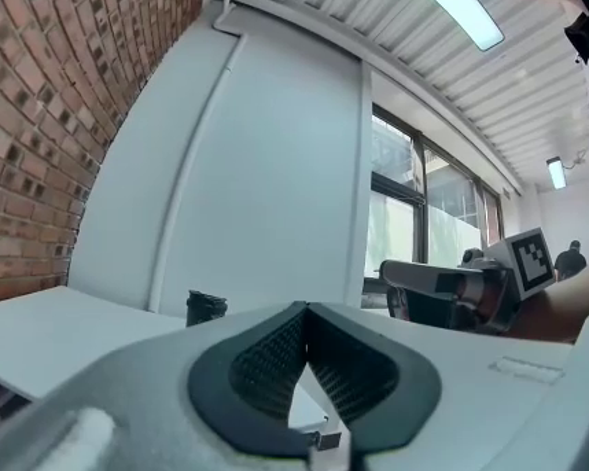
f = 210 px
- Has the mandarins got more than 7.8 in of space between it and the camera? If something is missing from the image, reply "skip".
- skip
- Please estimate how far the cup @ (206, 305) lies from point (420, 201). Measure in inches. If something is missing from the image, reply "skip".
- approx. 78.4 in
